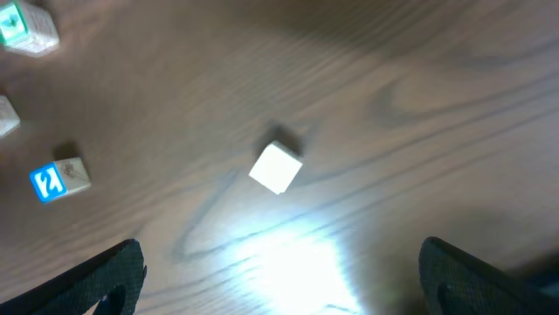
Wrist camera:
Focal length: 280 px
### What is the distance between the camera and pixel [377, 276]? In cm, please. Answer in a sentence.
In camera coordinates, pixel [377, 276] has a depth of 26.0 centimetres.

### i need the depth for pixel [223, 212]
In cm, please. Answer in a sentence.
Pixel [223, 212] sits 27.1 centimetres from the camera.

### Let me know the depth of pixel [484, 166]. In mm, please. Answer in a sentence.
From the viewpoint of this photo, pixel [484, 166] is 238 millimetres away.

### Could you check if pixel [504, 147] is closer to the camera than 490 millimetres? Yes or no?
Yes.

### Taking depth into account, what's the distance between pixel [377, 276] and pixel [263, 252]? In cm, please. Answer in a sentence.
Pixel [263, 252] lies at a distance from pixel [377, 276] of about 10.8 centimetres.

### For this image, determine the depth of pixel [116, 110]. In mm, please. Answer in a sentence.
The distance between the lens and pixel [116, 110] is 271 millimetres.

